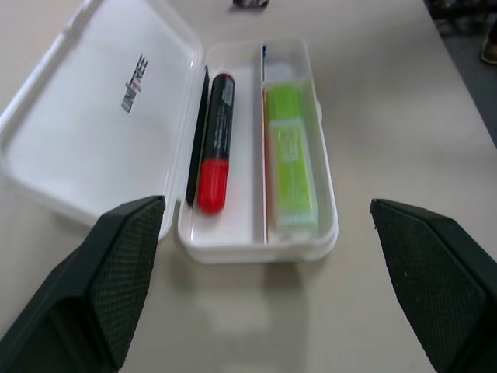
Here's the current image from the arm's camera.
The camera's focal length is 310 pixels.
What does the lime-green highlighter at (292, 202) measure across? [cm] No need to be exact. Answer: 2 cm.
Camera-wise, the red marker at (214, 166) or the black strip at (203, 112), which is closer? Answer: The red marker.
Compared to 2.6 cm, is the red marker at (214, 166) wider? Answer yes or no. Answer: No.
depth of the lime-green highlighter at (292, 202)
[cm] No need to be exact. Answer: 16 cm.
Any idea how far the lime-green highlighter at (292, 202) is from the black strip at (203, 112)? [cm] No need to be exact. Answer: 10 cm.
